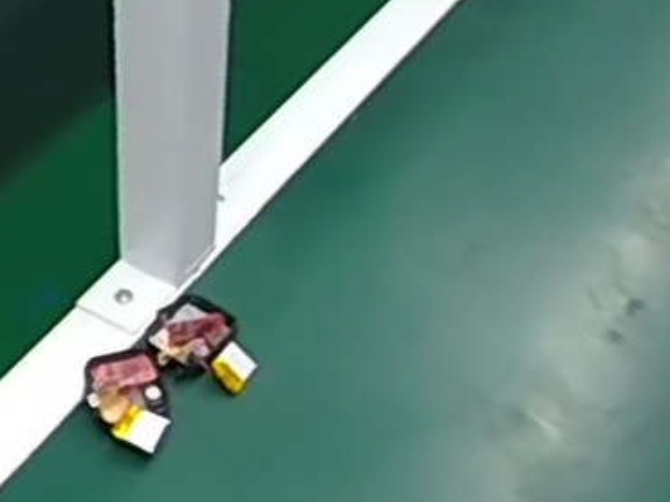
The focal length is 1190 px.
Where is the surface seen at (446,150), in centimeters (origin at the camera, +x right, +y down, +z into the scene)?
(6.8, -6.1, 72.4)

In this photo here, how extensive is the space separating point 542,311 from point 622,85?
7.31 inches

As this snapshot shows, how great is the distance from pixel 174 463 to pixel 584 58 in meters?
0.389

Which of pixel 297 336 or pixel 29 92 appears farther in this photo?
pixel 29 92

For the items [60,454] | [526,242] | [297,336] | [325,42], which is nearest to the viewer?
[60,454]

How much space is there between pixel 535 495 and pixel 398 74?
31.1 centimetres

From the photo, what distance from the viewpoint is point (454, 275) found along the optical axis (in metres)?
0.663

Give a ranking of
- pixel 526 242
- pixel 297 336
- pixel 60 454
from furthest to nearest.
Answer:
pixel 526 242
pixel 297 336
pixel 60 454

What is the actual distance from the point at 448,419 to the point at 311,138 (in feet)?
1.832

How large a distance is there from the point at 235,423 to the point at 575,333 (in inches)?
7.57

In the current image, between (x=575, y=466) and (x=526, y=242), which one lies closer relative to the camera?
(x=575, y=466)

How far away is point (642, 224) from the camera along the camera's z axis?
0.702m

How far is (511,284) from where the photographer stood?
2.180 ft

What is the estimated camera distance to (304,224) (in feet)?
2.200

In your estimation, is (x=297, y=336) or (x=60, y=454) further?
(x=297, y=336)

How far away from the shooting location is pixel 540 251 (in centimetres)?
67.6

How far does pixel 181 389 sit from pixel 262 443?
0.163 feet

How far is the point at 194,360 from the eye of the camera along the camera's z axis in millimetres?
592

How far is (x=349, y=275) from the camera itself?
654 mm

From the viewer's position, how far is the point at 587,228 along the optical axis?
0.687m

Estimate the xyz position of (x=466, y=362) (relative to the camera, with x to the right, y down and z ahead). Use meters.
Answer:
(0.068, 0.057, 0.625)

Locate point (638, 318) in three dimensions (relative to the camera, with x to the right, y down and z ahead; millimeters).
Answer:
(164, 36, 659)

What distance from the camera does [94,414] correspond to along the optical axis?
56.8cm
